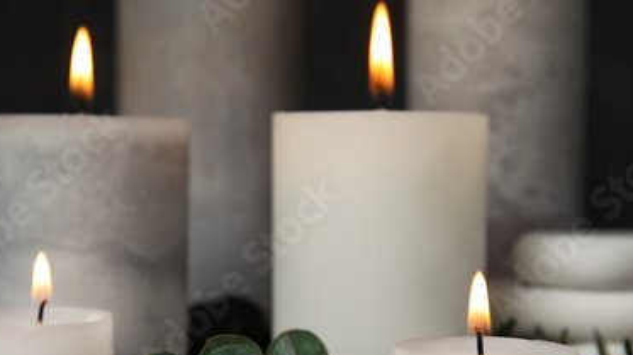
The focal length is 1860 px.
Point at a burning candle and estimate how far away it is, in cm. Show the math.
Position in the image: (90, 216)
Edge pixels: (43, 118), (151, 349)
Apparent span = sqrt((151 - 43)^2 + (349 - 118)^2) = 255 px
Actual span ≈ 6.8 cm
Distance = focal length * actual span / apparent span = 1860 * 6.8 / 255 = 49.6 cm
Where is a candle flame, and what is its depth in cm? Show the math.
Position in the image: (82, 68)
Edge pixels: (82, 26), (82, 102)
Apparent span = 102 - 26 = 76 px
Actual span ≈ 2.0 cm
Distance = focal length * actual span / apparent span = 1860 * 2.0 / 76 = 48.9 cm
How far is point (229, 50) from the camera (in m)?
0.589
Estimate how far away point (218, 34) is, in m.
0.587
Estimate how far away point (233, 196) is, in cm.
59.1
